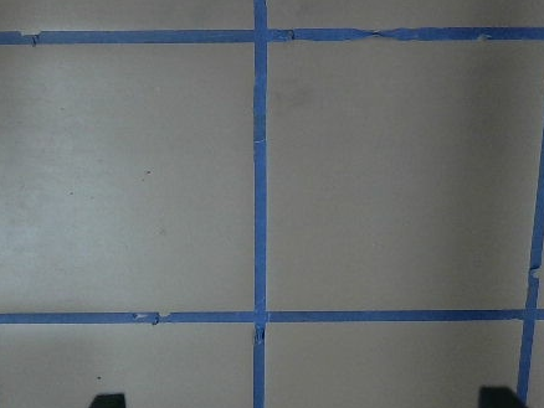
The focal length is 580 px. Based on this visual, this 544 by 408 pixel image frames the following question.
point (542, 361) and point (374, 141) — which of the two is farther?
point (542, 361)

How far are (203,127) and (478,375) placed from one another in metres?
0.337

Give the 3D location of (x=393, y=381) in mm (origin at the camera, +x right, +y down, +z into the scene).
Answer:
(111, 163, 534)

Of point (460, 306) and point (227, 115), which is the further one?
point (460, 306)

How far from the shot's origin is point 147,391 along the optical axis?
0.526 m

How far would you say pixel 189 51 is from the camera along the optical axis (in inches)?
18.17

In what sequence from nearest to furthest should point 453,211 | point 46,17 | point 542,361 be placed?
point 46,17 → point 453,211 → point 542,361

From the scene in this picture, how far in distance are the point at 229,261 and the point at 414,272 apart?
0.533 ft

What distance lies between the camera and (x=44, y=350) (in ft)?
1.684

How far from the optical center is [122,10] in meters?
0.452

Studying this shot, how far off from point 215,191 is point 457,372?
0.277 m

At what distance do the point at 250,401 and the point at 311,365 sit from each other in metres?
0.066

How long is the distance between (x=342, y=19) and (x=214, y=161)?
155 mm

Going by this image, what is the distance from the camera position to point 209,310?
0.511 meters

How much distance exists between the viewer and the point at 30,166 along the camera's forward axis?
0.478 metres

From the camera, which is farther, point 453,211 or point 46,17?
point 453,211

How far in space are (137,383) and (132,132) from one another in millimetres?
229

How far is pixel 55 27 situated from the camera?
453mm

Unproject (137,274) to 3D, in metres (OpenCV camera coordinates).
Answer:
(-0.118, 0.062, 0.502)

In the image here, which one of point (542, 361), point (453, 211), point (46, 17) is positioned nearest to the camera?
point (46, 17)

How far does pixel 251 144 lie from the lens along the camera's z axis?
480mm

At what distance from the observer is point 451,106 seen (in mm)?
480

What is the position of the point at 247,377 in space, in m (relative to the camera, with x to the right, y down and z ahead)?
(-0.022, 0.158, 0.527)
